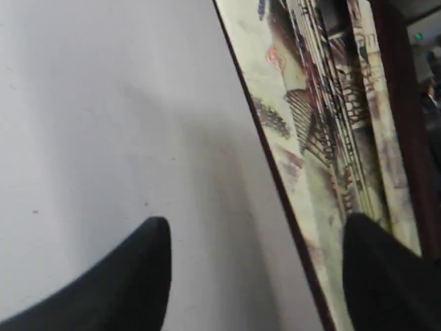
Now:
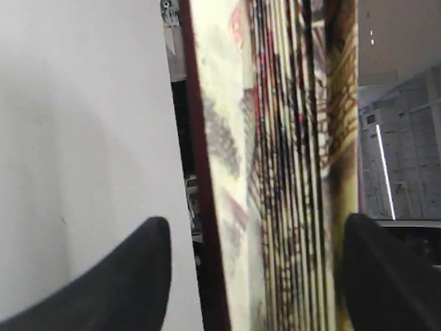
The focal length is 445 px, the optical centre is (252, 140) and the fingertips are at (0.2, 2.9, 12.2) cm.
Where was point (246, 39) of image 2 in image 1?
[289, 61]
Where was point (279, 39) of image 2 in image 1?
[314, 54]
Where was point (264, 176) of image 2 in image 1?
[324, 140]
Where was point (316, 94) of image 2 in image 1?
[340, 79]
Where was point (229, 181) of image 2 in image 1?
[281, 140]
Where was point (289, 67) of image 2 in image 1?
[322, 68]
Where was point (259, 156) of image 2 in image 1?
[318, 129]
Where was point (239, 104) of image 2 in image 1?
[283, 98]
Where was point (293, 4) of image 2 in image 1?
[316, 31]
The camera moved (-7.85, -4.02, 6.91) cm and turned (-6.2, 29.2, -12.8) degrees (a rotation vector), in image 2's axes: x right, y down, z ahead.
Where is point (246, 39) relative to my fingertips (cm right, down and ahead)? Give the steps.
Same point in image 1: (289, 61)
Lens distortion: small
With the camera's turn undone = (289, 61) rotated by (6.2, -29.2, 12.8) degrees = (75, -16)
Parallax in x = 75 - 246 = -171 px
Pixels from centre = 75 - 252 = -177 px
Depth = (focal length * move right - pixels from centre * move ahead) / parallax = (445 * (-7.85) - (-177) * 6.91) / (-171) = (-3493.25 - (-1223.07)) / (-171) = -2270.18 / (-171) = 13.3 cm
Right of the camera = (x - centre x) * depth / focal length = (246 - 252) * 13.3 / 445 = -0.2 cm
Down from the camera = (y - centre y) * depth / focal length = (39 - 140) * 13.3 / 445 = -3.0 cm
From the fingertips = (right, down, depth) - fingertips = (-0.2, -3.0, 13.3) - (0.2, 2.9, 12.2) = (-0.4, -5.9, 1.1) cm
Is that point where the fingertips would close? no
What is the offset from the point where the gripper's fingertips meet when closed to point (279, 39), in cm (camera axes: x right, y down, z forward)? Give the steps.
Same point in image 1: (314, 54)
Lens distortion: small
With the camera's turn undone = (314, 54) rotated by (6.2, -29.2, 12.8) degrees = (105, -13)
Parallax in x = 105 - 279 = -174 px
Pixels from centre = 105 - 252 = -147 px
Depth = (focal length * move right - pixels from centre * move ahead) / parallax = (445 * (-7.85) - (-147) * 6.91) / (-174) = (-3493.25 - (-1015.77)) / (-174) = -2477.48 / (-174) = 14.2 cm
Right of the camera = (x - centre x) * depth / focal length = (279 - 252) * 14.2 / 445 = 0.9 cm
Down from the camera = (y - centre y) * depth / focal length = (39 - 140) * 14.2 / 445 = -3.2 cm
From the fingertips = (right, down, depth) - fingertips = (0.9, -3.2, 14.2) - (0.2, 2.9, 12.2) = (0.7, -6.1, 2.0) cm
Is that point where the fingertips would close? no
